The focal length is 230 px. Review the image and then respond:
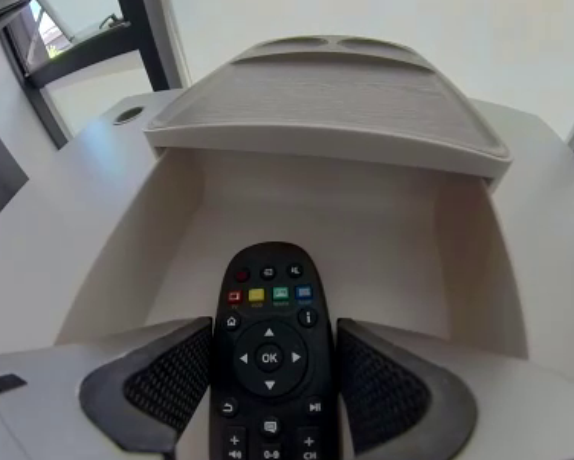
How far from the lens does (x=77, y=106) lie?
791 millimetres

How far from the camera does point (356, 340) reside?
0.309 feet

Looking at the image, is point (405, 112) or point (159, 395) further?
point (405, 112)

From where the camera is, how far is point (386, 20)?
1.532ft

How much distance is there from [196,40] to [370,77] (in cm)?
74.3

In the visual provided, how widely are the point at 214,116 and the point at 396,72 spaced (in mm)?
152

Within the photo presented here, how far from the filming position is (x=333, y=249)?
0.18m

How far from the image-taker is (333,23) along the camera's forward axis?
1.642ft

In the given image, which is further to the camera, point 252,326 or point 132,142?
point 132,142

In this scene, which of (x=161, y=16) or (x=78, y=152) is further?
(x=161, y=16)

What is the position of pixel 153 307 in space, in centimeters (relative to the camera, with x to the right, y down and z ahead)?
(-10.1, 6.1, 15.7)

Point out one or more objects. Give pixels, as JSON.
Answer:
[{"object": "drawer", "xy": [402, 223]}]

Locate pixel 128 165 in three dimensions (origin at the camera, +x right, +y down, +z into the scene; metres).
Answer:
(-0.195, -0.077, 0.241)

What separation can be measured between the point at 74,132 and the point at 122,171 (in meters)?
1.32

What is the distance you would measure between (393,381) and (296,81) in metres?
0.18

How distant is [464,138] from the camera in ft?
0.34

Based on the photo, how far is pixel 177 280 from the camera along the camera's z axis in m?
0.17

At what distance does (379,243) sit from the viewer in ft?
0.58
